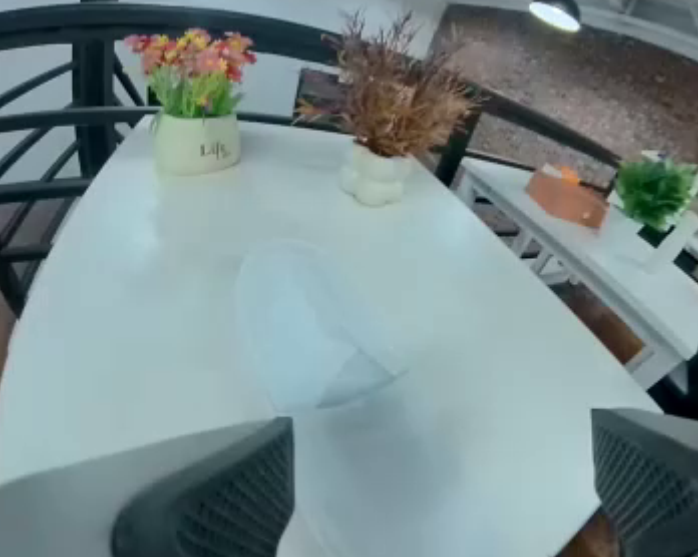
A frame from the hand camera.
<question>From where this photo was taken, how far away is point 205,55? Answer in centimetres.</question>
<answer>Approx. 34.4 centimetres</answer>
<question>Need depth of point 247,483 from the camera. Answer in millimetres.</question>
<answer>Approx. 69 millimetres</answer>
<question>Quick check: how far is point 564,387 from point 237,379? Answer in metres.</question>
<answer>Approx. 0.330 metres</answer>
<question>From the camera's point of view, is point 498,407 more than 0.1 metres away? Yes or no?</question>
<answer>Yes</answer>
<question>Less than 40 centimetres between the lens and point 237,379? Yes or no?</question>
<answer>Yes</answer>
